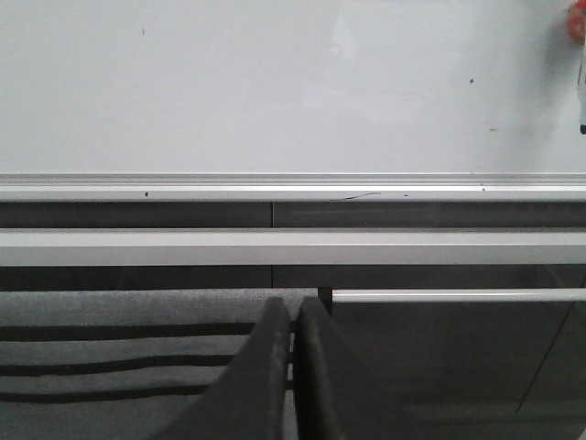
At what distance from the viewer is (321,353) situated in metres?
0.085

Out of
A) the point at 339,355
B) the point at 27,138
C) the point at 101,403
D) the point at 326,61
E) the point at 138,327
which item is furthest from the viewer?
the point at 101,403

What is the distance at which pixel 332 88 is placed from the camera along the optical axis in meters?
0.254

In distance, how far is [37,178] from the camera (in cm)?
28.2

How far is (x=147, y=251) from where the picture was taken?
312mm

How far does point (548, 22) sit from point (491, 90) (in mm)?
42

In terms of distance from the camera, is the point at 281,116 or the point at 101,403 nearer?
the point at 281,116

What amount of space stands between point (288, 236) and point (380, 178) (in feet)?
0.251

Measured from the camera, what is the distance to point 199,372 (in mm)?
389

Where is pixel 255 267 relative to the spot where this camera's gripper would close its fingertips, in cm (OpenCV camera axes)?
(-2.8, 1.5, 21.8)

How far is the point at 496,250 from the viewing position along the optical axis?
32.1cm

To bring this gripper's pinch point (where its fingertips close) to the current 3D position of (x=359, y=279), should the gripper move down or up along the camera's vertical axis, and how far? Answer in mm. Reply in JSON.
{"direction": "down", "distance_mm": 26}

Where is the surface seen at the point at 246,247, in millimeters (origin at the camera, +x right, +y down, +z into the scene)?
(-33, 32, 312)

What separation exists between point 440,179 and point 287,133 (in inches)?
4.05

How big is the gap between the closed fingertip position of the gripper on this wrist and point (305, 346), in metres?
0.028

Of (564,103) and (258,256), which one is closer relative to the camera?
(564,103)

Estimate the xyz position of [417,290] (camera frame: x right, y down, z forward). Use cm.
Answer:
(9.7, 6.9, 35.5)

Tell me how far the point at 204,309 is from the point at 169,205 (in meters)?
0.098

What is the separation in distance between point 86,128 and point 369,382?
242mm

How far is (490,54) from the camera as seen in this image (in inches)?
9.66

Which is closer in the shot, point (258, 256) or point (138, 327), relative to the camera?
point (258, 256)

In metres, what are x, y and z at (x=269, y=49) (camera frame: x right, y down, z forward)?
(-0.013, -0.081, 0.241)

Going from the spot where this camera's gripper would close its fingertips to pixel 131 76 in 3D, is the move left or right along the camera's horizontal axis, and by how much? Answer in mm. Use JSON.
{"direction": "left", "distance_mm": 88}

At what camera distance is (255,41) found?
9.39 inches

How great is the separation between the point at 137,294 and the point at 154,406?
0.138 metres

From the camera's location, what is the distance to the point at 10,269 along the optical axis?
1.073 ft

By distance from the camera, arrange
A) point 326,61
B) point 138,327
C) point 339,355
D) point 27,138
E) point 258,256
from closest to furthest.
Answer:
point 339,355 → point 326,61 → point 27,138 → point 258,256 → point 138,327
